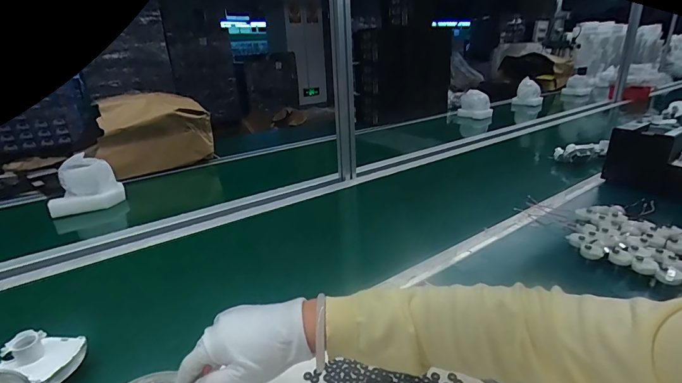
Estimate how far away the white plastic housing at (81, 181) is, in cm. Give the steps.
Edge pixels: (48, 200), (124, 200)
Real size ≈ 19.8 cm
Size in pixels = 124 - 48 = 76 px
Focal length ≈ 370 px
Depth = focal length * real size / size in pixels = 370 * 19.8 / 76 = 96.4 cm
